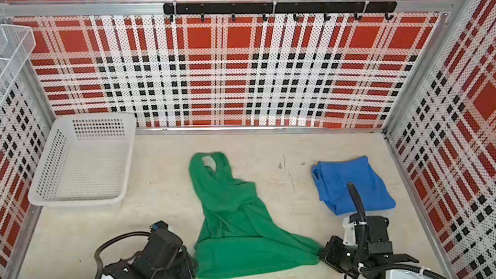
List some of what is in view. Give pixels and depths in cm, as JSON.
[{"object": "white plastic laundry basket", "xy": [85, 160], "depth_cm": 115.2}]
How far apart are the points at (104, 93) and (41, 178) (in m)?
0.35
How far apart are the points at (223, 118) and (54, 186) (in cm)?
60.7
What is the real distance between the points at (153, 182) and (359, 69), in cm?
73.8
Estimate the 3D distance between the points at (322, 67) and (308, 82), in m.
0.07
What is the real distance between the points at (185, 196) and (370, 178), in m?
0.57
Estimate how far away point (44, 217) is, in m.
1.03
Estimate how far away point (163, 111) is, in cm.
124.3
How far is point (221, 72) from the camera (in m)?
1.12
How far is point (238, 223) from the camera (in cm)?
98.2
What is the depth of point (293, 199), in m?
1.06
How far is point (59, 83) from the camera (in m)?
1.12
